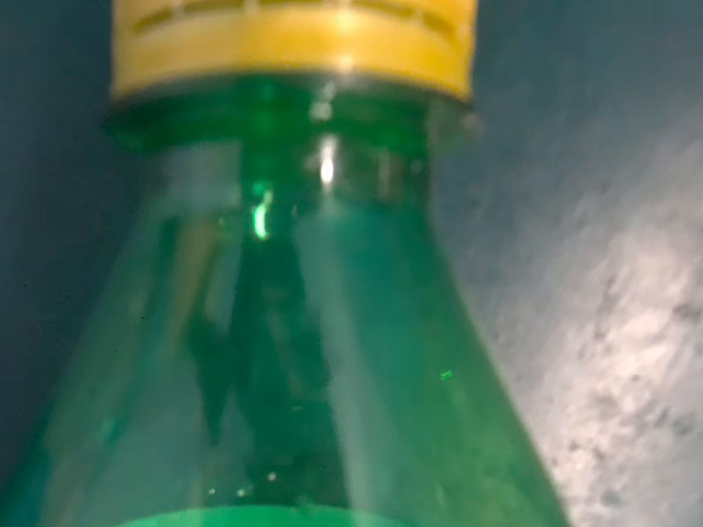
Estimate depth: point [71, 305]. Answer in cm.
10.0 centimeters

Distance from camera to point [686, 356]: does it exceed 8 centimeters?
yes

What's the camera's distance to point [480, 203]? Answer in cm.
10.6 centimeters

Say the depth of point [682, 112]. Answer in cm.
10.9 centimeters

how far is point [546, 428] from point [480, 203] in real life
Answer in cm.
3.6 centimeters

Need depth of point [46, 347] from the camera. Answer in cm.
9.9 centimeters

